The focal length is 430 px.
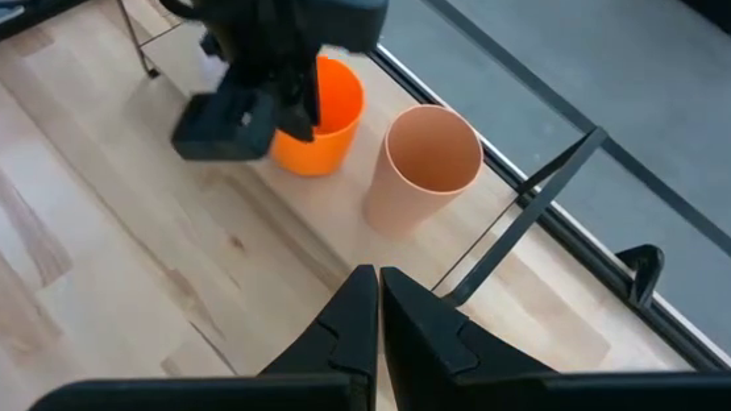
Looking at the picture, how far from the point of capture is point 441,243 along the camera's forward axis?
43.8 cm

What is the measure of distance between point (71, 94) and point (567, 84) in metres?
1.800

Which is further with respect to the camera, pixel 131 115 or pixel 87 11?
pixel 87 11

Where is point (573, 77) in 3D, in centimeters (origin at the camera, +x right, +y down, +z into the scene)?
(86.5, -53.4, 182.2)

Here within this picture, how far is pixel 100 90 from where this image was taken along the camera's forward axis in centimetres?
47.8

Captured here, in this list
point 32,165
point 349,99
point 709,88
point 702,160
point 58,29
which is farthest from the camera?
point 709,88

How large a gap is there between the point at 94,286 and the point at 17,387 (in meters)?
0.101

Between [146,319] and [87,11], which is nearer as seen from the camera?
[146,319]

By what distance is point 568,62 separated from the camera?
1.851 metres

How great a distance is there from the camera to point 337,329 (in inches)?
2.77

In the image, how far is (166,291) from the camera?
1.346 feet

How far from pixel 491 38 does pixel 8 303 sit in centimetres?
185.6

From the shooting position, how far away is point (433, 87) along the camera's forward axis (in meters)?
1.662

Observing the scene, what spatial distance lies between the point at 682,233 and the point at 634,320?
1.403m

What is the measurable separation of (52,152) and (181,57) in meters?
0.170

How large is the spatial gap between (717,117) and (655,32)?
478 millimetres

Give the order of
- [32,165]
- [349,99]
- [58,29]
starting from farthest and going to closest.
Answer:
[58,29], [32,165], [349,99]

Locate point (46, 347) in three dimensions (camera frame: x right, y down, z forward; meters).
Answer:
(-0.288, 0.128, 0.372)

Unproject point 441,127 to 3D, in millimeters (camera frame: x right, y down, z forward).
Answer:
(60, -62, 345)

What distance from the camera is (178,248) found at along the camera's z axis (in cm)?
42.8

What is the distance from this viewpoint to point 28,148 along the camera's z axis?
43.7 centimetres

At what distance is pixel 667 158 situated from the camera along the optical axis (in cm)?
173.5
